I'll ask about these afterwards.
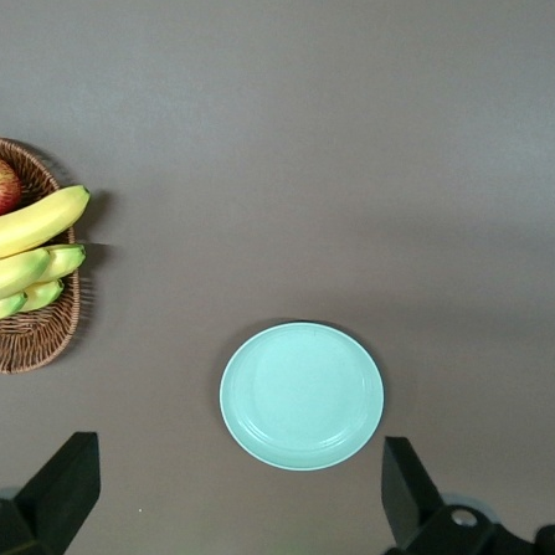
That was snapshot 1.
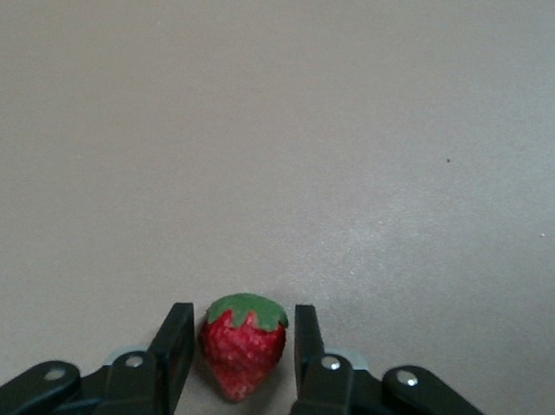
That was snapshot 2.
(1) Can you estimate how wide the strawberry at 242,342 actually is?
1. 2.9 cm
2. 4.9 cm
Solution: 1.
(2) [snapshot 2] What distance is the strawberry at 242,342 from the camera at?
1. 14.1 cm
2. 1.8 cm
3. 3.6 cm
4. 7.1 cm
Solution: 1.
